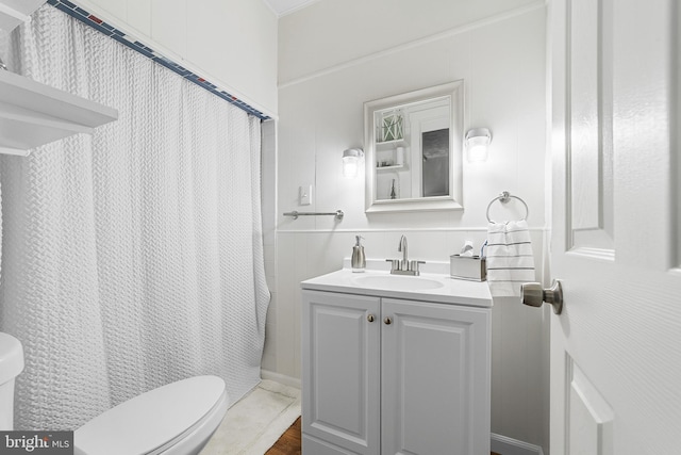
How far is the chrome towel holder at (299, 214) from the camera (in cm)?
183.3
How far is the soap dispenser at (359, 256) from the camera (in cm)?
161.4
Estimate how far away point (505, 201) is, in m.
1.359
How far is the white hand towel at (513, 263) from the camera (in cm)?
121.9
